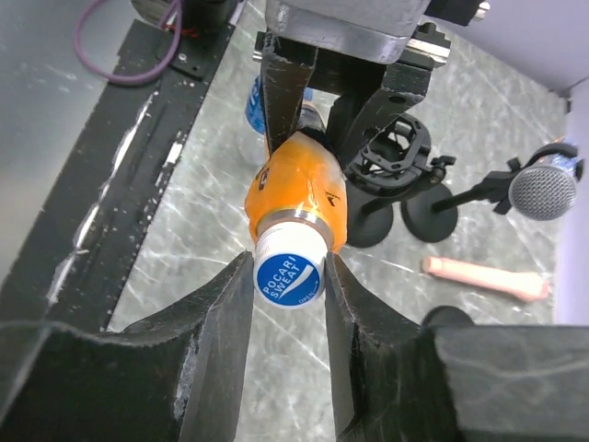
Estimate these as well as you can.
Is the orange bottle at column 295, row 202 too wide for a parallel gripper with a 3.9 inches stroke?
no
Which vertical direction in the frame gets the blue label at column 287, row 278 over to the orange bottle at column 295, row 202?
up
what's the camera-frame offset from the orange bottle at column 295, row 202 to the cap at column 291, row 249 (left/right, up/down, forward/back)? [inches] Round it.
0 left; 1 down; 1 back
